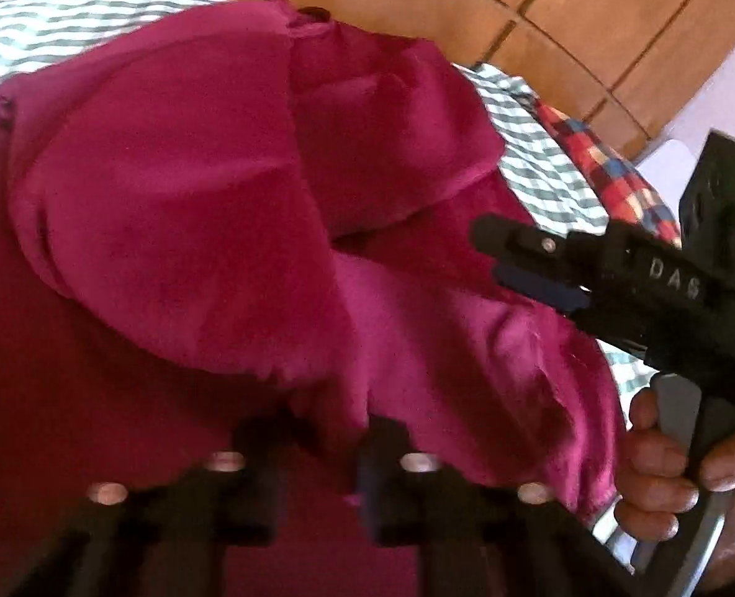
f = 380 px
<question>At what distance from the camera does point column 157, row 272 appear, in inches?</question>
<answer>5.3 in</answer>
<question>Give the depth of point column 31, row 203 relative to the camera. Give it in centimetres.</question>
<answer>11.8 cm</answer>
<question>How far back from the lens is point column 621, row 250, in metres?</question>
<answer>0.125 m</answer>
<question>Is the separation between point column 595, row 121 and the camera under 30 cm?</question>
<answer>no</answer>
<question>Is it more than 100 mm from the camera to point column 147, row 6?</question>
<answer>yes</answer>
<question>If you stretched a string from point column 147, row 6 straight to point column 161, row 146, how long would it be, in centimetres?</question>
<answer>26.5 cm</answer>
